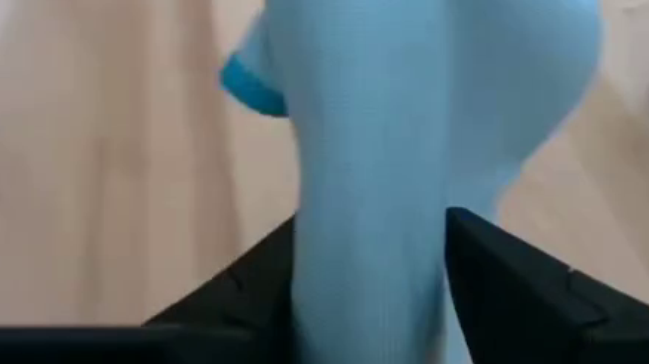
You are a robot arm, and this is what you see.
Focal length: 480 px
### How far off are the gripper fingertips from the light blue microfiber towel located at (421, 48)? Answer in centimeters. A rough figure will do. Reply in plain English.
The light blue microfiber towel sits 5 cm from the gripper's fingertips.

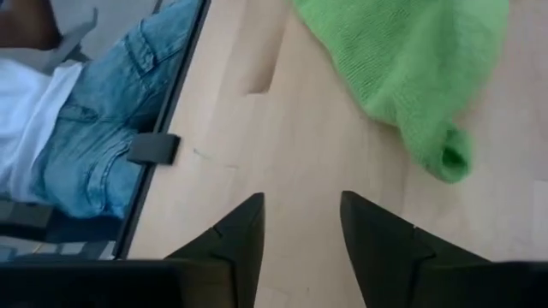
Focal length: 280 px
### How far off are the gripper fingertips from the green towel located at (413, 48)? Answer in centimeters. A rough figure will do. Reply in plain English.
The green towel sits 10 cm from the gripper's fingertips.

